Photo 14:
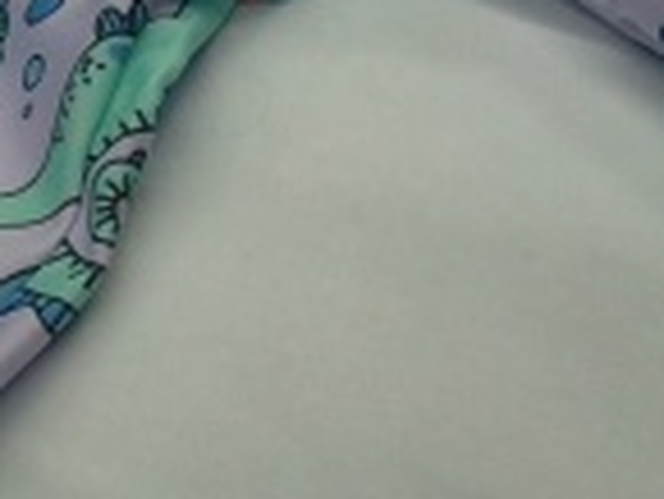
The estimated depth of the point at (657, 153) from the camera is 16.4 cm.
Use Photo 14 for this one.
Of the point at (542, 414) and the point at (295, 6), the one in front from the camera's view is the point at (542, 414).
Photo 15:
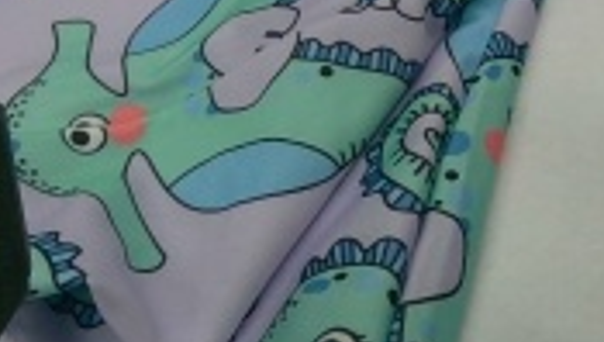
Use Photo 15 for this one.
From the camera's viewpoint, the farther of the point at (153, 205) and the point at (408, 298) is the point at (153, 205).
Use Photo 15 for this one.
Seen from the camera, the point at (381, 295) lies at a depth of 13.1 cm.
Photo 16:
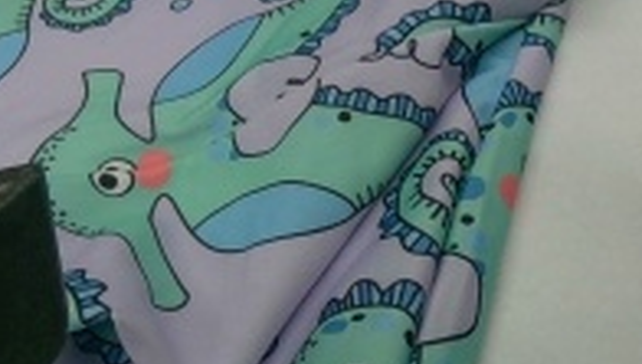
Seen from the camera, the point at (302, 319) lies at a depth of 13.7 cm.
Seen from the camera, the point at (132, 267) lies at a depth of 14.7 cm.
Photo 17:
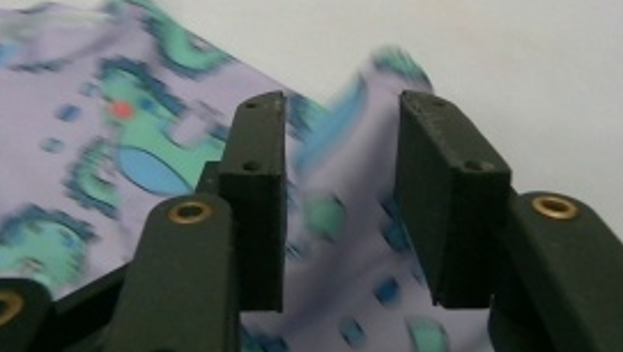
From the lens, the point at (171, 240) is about 6.8 cm away.
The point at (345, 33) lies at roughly 22.4 cm from the camera.
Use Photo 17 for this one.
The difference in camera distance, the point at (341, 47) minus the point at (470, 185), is 14.0 cm.
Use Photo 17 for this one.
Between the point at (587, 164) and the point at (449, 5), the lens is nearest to the point at (587, 164).
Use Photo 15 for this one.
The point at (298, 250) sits 14.5 cm from the camera.
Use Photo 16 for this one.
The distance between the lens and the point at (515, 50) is 17.5 cm.
